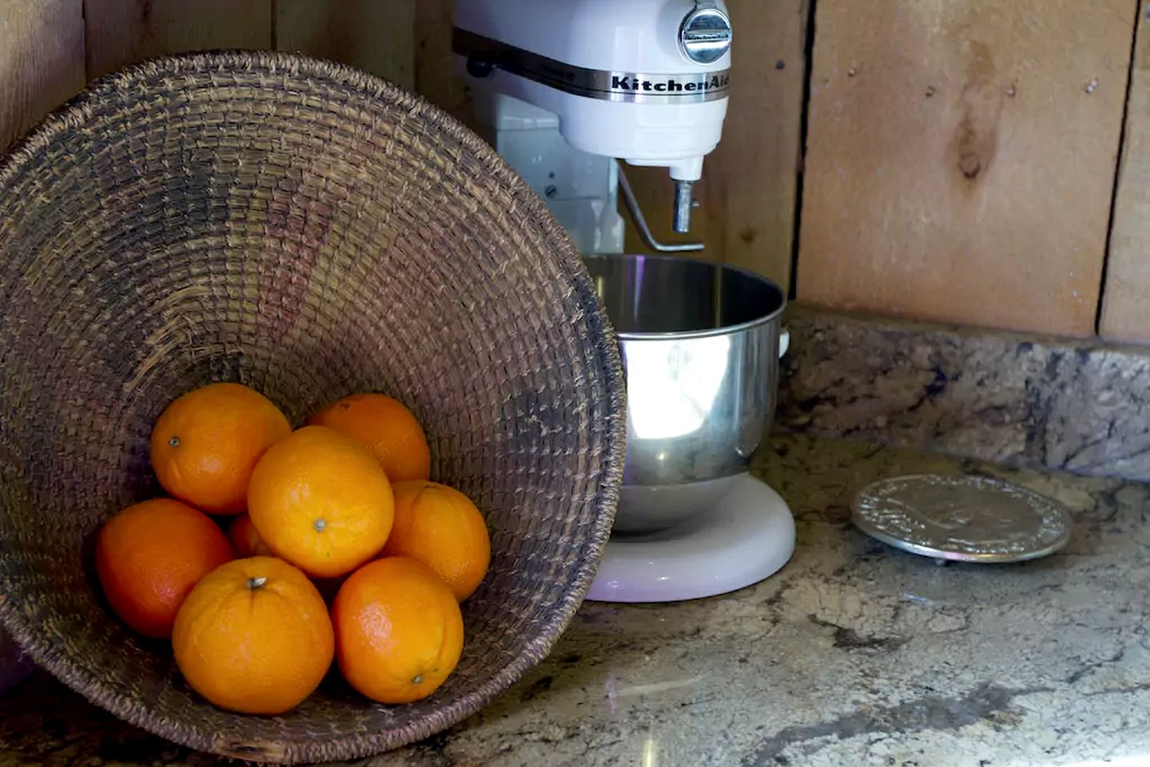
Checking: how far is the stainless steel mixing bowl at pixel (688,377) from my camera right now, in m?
1.37 metres
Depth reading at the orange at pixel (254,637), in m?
1.17 metres
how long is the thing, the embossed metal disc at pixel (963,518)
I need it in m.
0.16 metres
